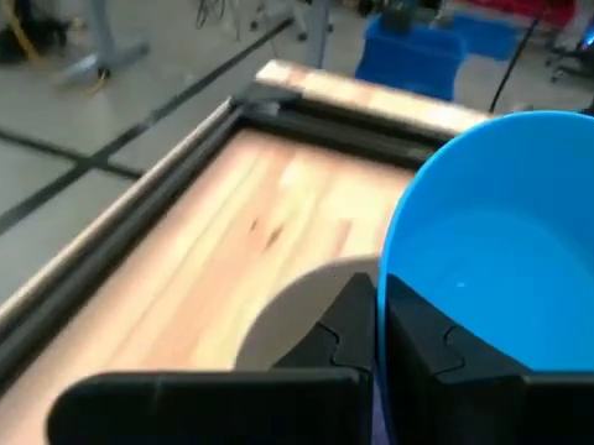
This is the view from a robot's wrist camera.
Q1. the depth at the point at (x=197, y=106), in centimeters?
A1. about 216.2cm

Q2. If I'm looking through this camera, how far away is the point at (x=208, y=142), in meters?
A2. about 0.363m

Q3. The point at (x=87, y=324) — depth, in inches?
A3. about 9.4in

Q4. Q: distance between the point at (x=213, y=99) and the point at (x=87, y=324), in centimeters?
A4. about 215.0cm

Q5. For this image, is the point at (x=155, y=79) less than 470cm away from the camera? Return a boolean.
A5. true

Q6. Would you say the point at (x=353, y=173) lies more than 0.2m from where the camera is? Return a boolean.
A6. true

